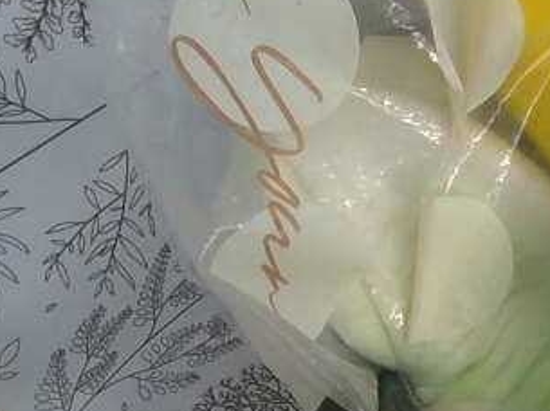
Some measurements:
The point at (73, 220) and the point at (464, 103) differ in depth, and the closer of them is the point at (464, 103).
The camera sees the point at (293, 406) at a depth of 0.208m.
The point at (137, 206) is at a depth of 0.183m.
